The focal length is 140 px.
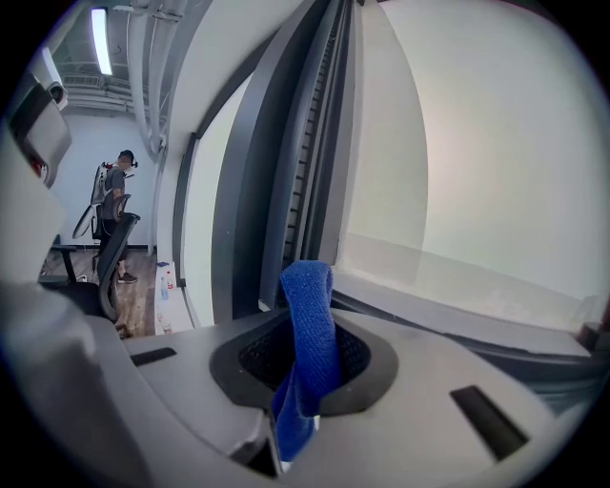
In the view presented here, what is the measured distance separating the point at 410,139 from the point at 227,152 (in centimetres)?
21.4

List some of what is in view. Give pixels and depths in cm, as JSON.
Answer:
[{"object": "cloth", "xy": [307, 324], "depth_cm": 7.1}]

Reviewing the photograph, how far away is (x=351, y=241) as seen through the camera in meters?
0.167

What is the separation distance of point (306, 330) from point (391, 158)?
0.597ft

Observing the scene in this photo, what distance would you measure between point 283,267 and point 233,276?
4.9cm

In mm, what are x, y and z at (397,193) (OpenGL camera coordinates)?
(97, 49, -134)

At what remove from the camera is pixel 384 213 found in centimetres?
14.4

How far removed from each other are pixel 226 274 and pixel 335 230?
12.3 centimetres

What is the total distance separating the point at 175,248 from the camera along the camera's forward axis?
1.272 metres

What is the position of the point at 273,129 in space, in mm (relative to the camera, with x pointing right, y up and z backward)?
(-33, 108, -117)

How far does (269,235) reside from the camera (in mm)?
131

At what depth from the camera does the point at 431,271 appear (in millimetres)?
114

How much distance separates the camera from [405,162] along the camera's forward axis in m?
0.127

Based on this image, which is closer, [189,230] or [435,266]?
[435,266]

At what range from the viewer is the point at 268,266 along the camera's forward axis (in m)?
0.132

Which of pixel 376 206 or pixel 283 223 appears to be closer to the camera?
pixel 283 223

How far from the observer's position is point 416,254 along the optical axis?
124mm

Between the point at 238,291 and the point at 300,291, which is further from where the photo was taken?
the point at 238,291
